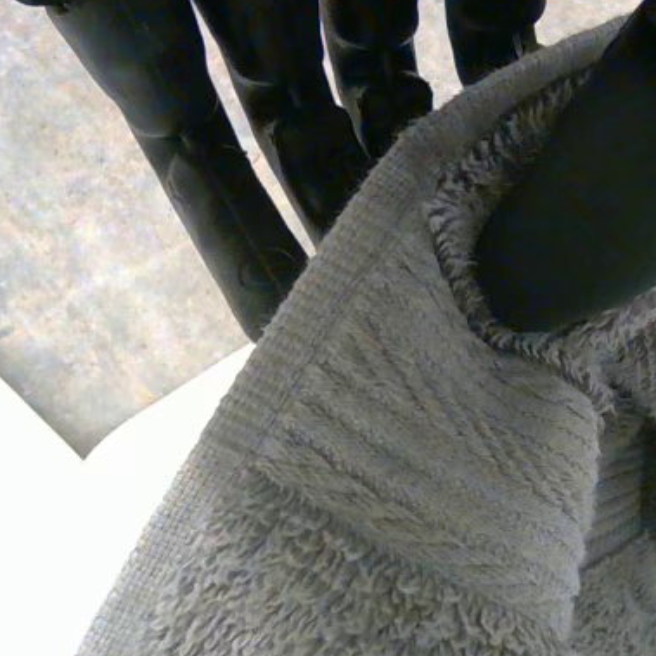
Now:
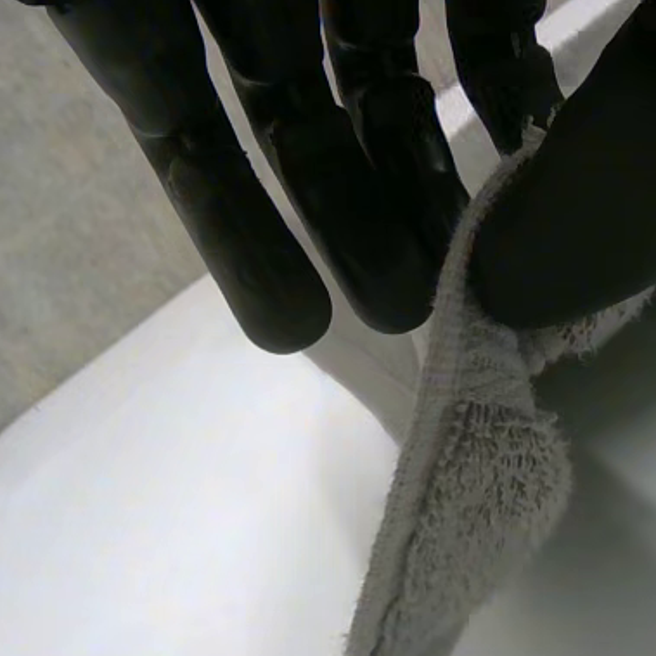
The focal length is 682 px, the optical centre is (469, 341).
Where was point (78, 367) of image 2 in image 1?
[182, 382]
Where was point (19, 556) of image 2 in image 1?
[127, 551]
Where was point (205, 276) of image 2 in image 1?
hidden
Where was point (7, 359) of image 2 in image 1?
[124, 369]
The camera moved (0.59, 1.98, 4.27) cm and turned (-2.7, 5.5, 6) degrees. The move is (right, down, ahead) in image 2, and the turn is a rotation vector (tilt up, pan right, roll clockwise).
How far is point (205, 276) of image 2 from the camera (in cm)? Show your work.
In image 1: hidden, so can't triangulate
Depth: about 64.6 cm
